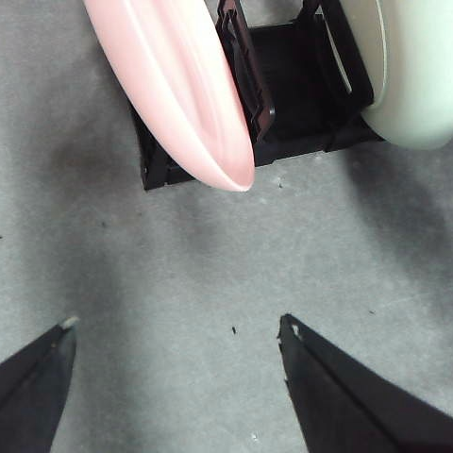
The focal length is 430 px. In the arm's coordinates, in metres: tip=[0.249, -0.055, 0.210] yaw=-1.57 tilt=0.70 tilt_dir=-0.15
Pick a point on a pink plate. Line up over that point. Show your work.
Pink plate: pixel (175, 110)
Spot straight below the gripper: (146, 357)
Gap right in the image: about 0.002 m
Gap up in the image: about 0.096 m
Image right, in the arm's axes = (cos(yaw), sin(yaw)) = (cos(-1.57), sin(-1.57)) = (0.001, -1.000)
Image up, in the arm's axes = (-sin(yaw), cos(yaw)) = (1.000, 0.001)
Move = gap right * image right + gap up * image up = 0.002 * (0.001, -1.000) + 0.096 * (1.000, 0.001) = (0.096, -0.002) m
New position = tip + move = (0.249, -0.055) + (0.096, -0.002) = (0.345, -0.057) m
Distance to move = sqrt(0.096^2 + (-0.002)^2) = 0.096 m
Lined up to begin with (within 0.02 m)? 0.096 >= 0.02, so no
